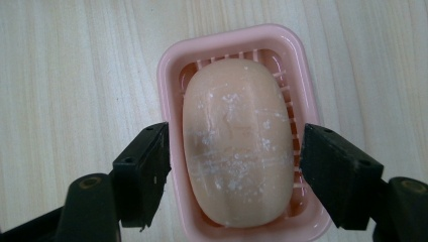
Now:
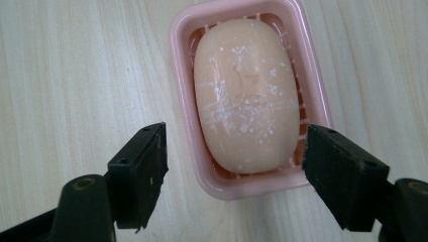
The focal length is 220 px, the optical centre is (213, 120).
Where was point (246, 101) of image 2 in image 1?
[236, 155]
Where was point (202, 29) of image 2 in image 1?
[195, 64]
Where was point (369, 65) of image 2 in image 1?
[376, 104]
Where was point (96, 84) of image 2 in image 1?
[84, 113]
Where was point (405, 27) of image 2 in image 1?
[417, 64]
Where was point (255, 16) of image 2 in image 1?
[252, 53]
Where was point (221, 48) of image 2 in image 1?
[211, 95]
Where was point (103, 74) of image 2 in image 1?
[92, 102]
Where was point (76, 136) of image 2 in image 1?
[62, 167]
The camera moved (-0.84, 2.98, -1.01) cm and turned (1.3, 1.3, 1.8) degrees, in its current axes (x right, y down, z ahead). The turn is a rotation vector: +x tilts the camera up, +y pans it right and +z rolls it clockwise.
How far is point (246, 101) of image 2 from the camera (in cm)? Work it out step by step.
Same point in image 1: (236, 155)
Lens distortion: small
With the camera's turn undone = (236, 155) rotated by (-1.3, -1.3, -1.8) degrees = (232, 159)
Parallax in y = 159 - 101 = 58 px
Pixels from centre = 159 - 120 = 39 px
Depth = (focal length · move down - pixels from centre · move ahead) / parallax = (220 · 2.98 - 39 · (-1.01)) / 58 = (655.6 - (-39.39)) / 58 = 694.99 / 58 = 12.0 cm
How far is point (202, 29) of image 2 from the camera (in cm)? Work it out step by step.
Same point in image 1: (195, 64)
Lens distortion: small
With the camera's turn undone = (195, 64) rotated by (-1.3, -1.3, -1.8) degrees = (188, 70)
Parallax in y = 70 - 29 = 41 px
Pixels from centre = 70 - 120 = -50 px
Depth = (focal length · move down - pixels from centre · move ahead) / parallax = (220 · 2.98 - (-50) · (-1.01)) / 41 = (655.6 - 50.5) / 41 = 605.1 / 41 = 14.8 cm
